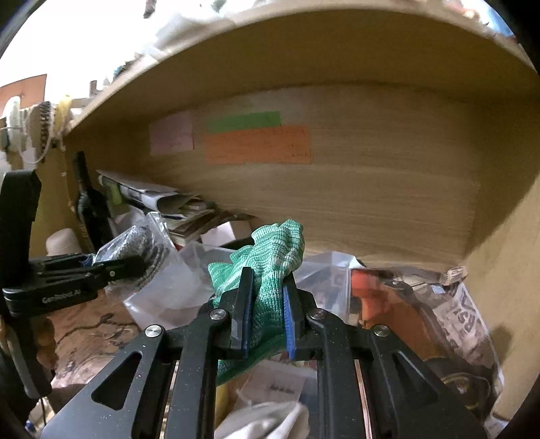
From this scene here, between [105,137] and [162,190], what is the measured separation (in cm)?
25.2

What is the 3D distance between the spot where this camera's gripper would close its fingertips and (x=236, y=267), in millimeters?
22

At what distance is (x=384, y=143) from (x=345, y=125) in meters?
0.065

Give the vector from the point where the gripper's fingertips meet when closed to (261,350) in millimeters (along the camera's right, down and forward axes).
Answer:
(-3, 27, -38)

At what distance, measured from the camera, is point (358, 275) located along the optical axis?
0.352m

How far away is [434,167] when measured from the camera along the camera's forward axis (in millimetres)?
235

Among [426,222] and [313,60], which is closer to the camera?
[313,60]

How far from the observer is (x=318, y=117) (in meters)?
0.285

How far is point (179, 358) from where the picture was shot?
2.40 inches

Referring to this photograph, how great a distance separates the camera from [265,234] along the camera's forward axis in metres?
0.133

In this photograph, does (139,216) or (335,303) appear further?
(139,216)

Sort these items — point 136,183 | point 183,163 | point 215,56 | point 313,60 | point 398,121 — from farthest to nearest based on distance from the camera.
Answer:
point 183,163 → point 136,183 → point 398,121 → point 313,60 → point 215,56

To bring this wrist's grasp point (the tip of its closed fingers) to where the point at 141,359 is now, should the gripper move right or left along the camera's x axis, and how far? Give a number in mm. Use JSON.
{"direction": "left", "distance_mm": 41}

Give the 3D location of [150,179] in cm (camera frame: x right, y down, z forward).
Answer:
(-29.7, -11.6, 47.6)

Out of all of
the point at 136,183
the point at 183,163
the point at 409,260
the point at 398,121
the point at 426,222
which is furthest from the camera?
the point at 183,163

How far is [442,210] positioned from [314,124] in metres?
0.257

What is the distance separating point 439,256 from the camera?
27.6 centimetres

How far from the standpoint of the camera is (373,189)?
0.966 feet

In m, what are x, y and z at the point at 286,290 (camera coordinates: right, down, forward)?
(0.010, 0.031, 0.094)

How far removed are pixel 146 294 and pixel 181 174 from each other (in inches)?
11.31

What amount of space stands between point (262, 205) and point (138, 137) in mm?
384

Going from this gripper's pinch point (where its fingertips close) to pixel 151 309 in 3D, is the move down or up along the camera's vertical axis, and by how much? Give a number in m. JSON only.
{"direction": "down", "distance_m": 0.076}

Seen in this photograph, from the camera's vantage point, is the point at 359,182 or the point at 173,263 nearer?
the point at 173,263

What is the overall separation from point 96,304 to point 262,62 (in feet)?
1.570

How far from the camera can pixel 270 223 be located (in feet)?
1.292

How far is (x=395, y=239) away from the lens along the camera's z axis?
307mm

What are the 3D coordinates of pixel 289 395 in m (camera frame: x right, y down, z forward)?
(0.026, 0.185, 0.167)
